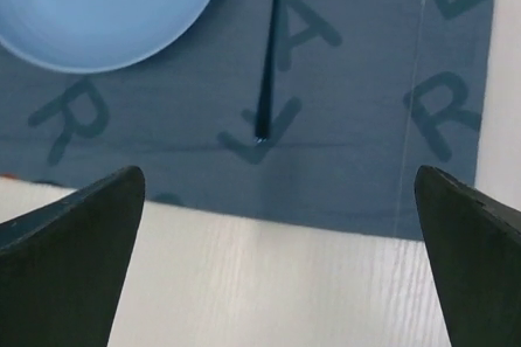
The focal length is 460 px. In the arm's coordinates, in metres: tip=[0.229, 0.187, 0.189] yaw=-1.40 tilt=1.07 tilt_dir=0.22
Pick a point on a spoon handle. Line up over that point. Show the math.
Spoon handle: at (262, 131)
Going straight down, the gripper lands at: (299, 190)
Error right in the image ≈ -0.026 m
Error up in the image ≈ 0.041 m
Image right, in the arm's axes = (cos(yaw), sin(yaw)) = (cos(-1.40), sin(-1.40)) = (0.170, -0.985)
Image up, in the arm's axes = (-sin(yaw), cos(yaw)) = (0.985, 0.170)
Move = error right · image right + error up · image up = -0.026 · (0.170, -0.985) + 0.041 · (0.985, 0.170) = (0.036, 0.033) m
New position = tip + move = (0.229, 0.187) + (0.036, 0.033) = (0.265, 0.220) m
Length of the move = √(0.036² + 0.033²) = 0.049 m
Lined up before the move (within 0.02 m)? 0.049 ≥ 0.02, so no
